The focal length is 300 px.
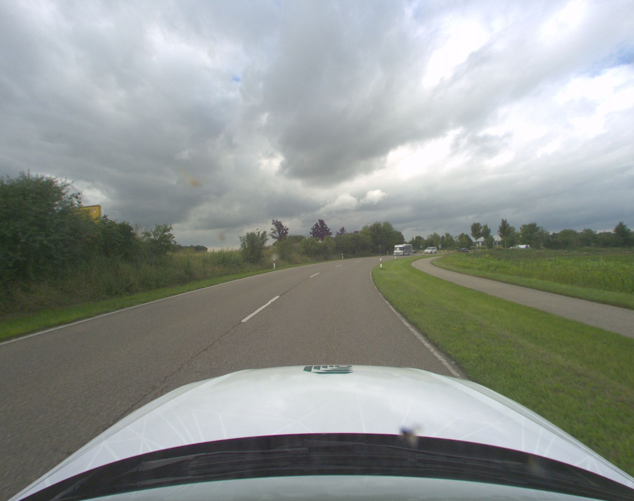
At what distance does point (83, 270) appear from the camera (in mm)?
10977

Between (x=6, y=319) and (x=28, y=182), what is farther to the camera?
(x=28, y=182)

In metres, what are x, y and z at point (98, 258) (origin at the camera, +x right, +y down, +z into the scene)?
(-8.43, 0.32, 11.72)

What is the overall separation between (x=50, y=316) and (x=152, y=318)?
2717mm

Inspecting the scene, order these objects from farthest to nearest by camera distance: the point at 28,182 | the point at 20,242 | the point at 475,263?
the point at 475,263 > the point at 28,182 > the point at 20,242

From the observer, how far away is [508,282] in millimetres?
14209

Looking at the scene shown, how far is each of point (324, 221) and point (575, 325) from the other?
64467mm

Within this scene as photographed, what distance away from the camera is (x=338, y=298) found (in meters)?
9.92

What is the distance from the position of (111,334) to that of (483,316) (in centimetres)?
800

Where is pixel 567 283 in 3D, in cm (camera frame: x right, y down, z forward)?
(996, 131, 1158)

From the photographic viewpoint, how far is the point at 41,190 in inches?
346

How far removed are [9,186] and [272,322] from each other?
8.37 m

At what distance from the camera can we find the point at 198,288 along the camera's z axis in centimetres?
1272

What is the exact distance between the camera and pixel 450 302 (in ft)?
29.3

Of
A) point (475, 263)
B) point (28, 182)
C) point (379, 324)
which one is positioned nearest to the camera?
point (379, 324)

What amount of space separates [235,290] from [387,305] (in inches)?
255

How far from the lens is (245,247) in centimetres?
2978

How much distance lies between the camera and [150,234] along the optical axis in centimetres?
1633

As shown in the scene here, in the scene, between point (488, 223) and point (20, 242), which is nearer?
point (20, 242)

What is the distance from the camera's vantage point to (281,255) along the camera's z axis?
3655 cm

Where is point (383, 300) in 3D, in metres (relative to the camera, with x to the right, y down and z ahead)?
(2.12, 1.56, 9.37)

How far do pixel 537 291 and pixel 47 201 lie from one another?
54.2ft

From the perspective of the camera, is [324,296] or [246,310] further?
[324,296]
